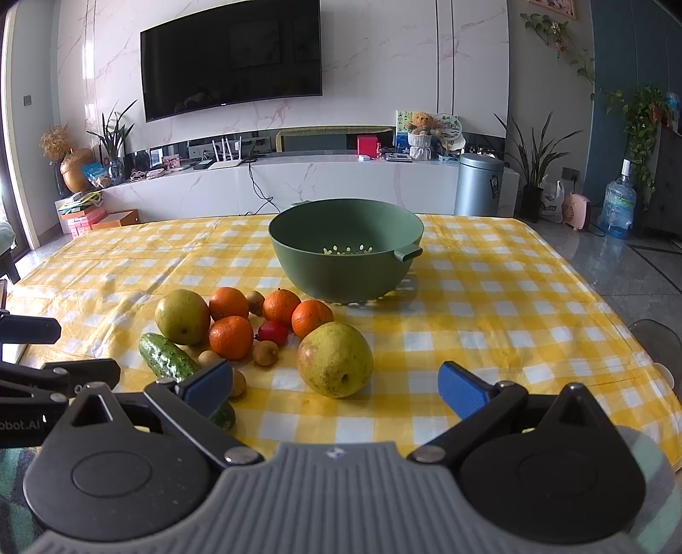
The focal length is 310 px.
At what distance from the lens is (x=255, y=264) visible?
487mm

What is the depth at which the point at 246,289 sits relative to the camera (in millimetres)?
426

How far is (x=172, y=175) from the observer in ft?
5.77

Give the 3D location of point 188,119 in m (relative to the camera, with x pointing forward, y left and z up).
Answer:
(1.785, 0.998, 1.138)

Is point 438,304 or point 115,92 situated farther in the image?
point 115,92

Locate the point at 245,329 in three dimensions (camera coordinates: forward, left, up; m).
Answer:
(0.304, 0.089, -0.041)

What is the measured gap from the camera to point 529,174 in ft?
5.68

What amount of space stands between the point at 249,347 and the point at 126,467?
26.5 cm

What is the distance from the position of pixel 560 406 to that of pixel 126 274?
59.6cm

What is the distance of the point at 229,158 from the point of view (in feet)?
6.18

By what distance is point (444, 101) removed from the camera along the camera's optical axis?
167.4 centimetres

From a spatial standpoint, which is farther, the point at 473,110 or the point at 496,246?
the point at 473,110

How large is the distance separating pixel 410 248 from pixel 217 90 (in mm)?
1919

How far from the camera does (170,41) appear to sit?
4.563 ft

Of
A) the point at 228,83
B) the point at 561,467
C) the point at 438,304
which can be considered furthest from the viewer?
the point at 228,83

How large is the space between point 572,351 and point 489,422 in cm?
32.5

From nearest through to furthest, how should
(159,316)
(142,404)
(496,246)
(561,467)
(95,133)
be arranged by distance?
(561,467) < (142,404) < (159,316) < (496,246) < (95,133)

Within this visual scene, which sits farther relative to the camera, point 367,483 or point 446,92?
point 446,92

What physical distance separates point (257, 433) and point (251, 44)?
6.644 ft

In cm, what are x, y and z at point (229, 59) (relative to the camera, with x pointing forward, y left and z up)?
(149.8, 64.5, 138.3)

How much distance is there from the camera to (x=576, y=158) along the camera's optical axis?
173.8 centimetres

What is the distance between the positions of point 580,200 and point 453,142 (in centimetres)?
96.7

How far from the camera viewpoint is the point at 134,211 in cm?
186.1
